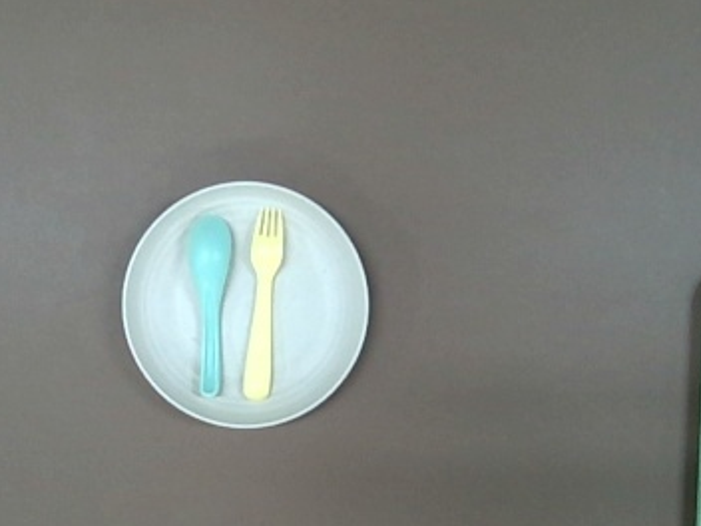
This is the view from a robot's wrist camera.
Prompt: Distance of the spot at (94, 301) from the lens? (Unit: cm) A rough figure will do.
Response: 62 centimetres

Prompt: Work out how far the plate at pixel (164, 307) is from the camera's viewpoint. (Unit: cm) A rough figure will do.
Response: 63 centimetres

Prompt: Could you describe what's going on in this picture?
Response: A round, pale plate sits on a plain brownish-grey surface, with a turquoise spoon and a yellow fork lying side by side on it. The rest of the surface is mostly empty, apart from a sliver of something dark and green at the right edge.

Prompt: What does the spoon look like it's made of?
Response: Probably plastic.

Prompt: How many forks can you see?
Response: There is one fork.

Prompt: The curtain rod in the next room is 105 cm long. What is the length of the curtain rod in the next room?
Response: The curtain rod is 105 cm long.

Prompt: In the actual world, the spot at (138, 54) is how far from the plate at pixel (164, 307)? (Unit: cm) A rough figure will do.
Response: 21 centimetres

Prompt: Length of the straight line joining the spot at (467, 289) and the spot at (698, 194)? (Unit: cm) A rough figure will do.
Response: 21 centimetres

